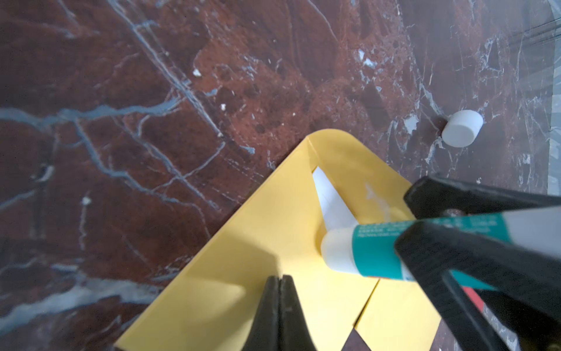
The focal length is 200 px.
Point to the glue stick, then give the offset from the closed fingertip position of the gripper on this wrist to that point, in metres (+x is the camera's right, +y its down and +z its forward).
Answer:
[364, 252], offset (0.038, -0.018, -0.007)

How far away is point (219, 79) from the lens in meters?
0.085

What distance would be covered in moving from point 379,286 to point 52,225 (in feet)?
0.569

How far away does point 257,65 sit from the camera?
0.094 meters

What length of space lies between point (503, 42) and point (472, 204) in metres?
0.359

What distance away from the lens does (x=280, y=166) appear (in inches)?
3.94

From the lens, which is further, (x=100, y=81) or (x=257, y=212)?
(x=257, y=212)

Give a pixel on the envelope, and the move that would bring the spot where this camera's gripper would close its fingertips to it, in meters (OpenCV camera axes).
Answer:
[258,243], offset (-0.010, -0.020, -0.002)

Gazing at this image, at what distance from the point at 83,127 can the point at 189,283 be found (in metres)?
0.064

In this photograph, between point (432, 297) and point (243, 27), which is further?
point (243, 27)

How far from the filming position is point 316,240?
11.0 cm

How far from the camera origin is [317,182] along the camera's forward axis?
0.364 feet

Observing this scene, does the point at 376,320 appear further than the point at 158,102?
Yes

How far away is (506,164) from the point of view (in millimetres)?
290

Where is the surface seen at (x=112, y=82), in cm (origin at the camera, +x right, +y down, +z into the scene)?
(-5.8, -3.0, 6.8)

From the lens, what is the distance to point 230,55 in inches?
3.46

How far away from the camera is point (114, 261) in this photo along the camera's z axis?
0.069 m

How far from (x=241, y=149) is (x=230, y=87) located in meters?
0.026

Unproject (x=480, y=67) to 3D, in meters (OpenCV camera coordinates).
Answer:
(0.239, -0.120, 0.232)
